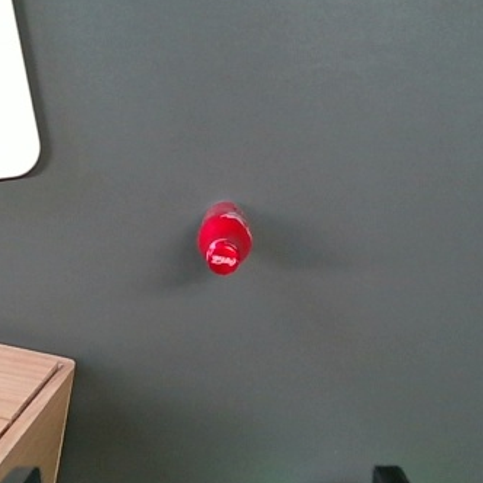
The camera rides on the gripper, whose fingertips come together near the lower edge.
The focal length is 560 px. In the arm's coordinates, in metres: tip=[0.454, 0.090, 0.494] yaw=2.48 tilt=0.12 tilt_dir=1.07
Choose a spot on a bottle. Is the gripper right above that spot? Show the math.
Bottle: at (224, 239)
Where the gripper would land: (218, 249)
Offset right in the picture: about 0.005 m
Offset up in the picture: about 0.008 m
Picture right, in the arm's axes = (cos(yaw), sin(yaw)) = (cos(2.48), sin(2.48)) = (-0.789, 0.614)
Picture up, in the arm's axes = (-sin(yaw), cos(yaw)) = (-0.614, -0.789)
Move = offset right * picture right + offset up * picture up = 0.005 * (-0.789, 0.614) + 0.008 * (-0.614, -0.789) = (-0.009, -0.003) m
Goal = tip + move = (0.454, 0.090) + (-0.009, -0.003) = (0.445, 0.087) m
Distance to move = sqrt((-0.009)^2 + (-0.003)^2) = 0.009 m
Lined up (within 0.02 m)? 0.009 < 0.02, so yes
